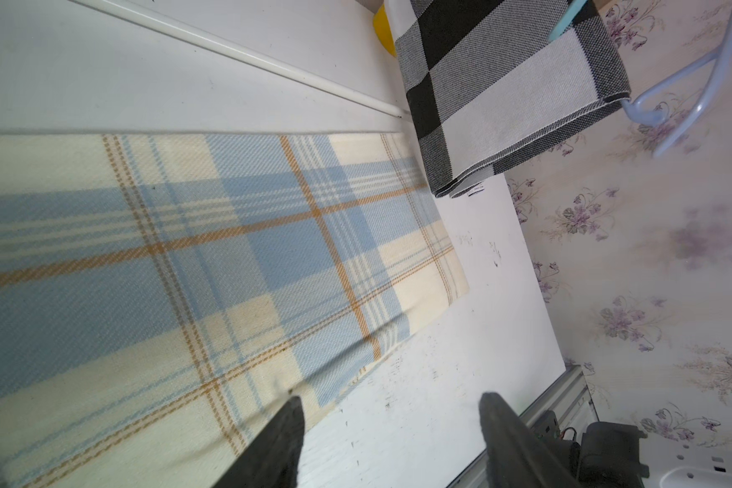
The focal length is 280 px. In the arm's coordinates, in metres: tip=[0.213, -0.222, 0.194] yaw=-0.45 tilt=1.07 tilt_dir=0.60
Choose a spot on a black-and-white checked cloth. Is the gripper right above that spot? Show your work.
Black-and-white checked cloth: pixel (506, 93)
Spot straight below the gripper: (242, 387)
Gap right in the image ≈ 0.194 m
Gap up in the image ≈ 0.304 m
Image right, in the arm's axes = (cos(yaw), sin(yaw)) = (cos(-0.45), sin(-0.45)) = (0.900, -0.435)
Image up, in the arm's axes = (-sin(yaw), cos(yaw)) = (0.435, 0.900)
Move = gap right · image right + gap up · image up = 0.194 · (0.900, -0.435) + 0.304 · (0.435, 0.900) = (0.307, 0.189) m
Target = tip + move = (0.213, -0.222) + (0.307, 0.189) = (0.520, -0.033) m
Distance to move = √(0.307² + 0.189²) = 0.361 m
Lined up (within 0.02 m)? 0.361 ≥ 0.02, so no
